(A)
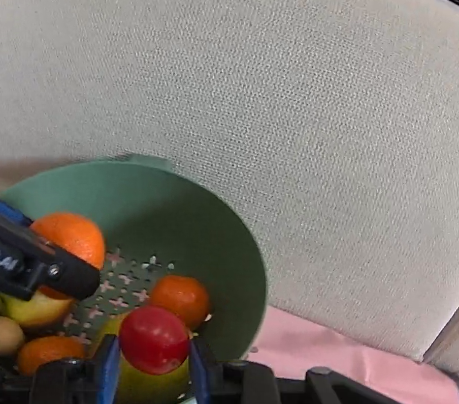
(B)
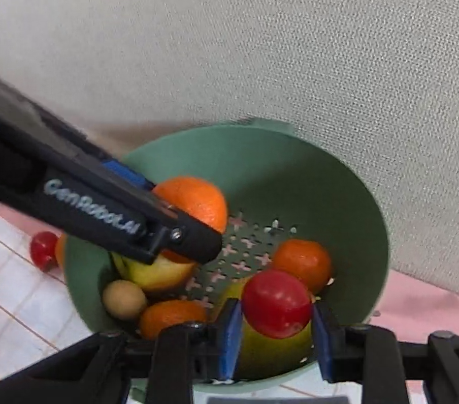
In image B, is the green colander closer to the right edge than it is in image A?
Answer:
Yes.
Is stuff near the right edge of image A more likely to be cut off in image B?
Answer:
Yes.
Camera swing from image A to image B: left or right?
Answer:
Left.
